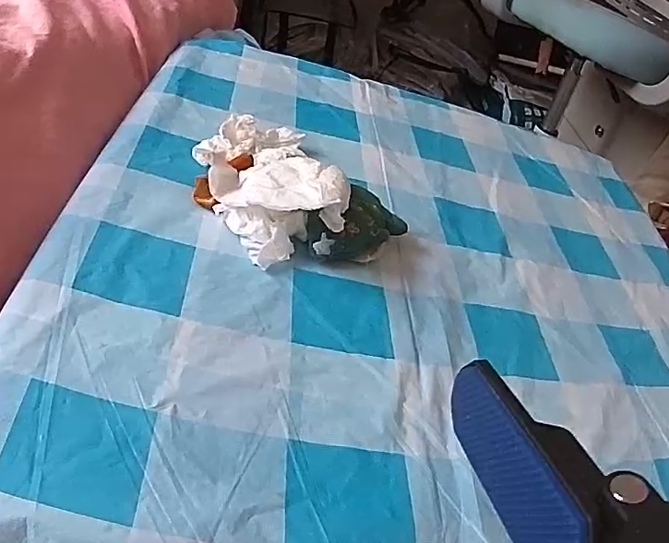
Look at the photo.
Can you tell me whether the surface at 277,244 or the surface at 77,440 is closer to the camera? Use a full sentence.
Of the surface at 77,440 and the surface at 277,244, the one nearer the lens is the surface at 77,440.
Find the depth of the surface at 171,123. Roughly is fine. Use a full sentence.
The z-distance from the camera to the surface at 171,123 is 15in.
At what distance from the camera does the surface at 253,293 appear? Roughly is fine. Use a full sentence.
Looking through the camera, the surface at 253,293 is about 12in away.
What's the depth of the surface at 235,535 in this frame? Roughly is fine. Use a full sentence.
Along the camera's viewing axis, the surface at 235,535 is 8in out.
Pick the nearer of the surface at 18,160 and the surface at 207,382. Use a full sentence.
In the comparison between the surface at 18,160 and the surface at 207,382, the closer to the camera is the surface at 207,382.
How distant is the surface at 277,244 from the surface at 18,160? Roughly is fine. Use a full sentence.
distance from the surface at 18,160 to the surface at 277,244 is roughly 6in
